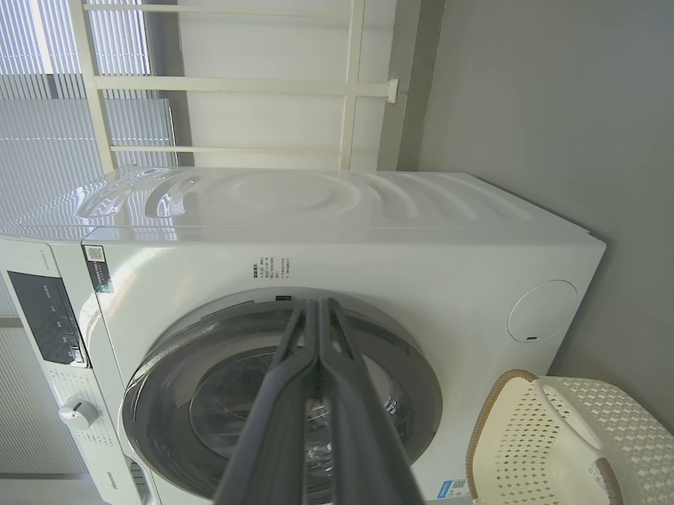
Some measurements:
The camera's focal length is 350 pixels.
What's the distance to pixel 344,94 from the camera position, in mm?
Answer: Its depth is about 1094 mm.
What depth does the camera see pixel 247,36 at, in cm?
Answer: I'd estimate 99.4 cm.
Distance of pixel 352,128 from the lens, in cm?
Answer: 113.9 cm from the camera.
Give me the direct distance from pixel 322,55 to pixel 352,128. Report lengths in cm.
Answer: Roughly 23.8 cm.
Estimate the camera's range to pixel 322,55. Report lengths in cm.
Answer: Roughly 105.2 cm.
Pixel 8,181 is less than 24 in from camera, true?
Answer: no
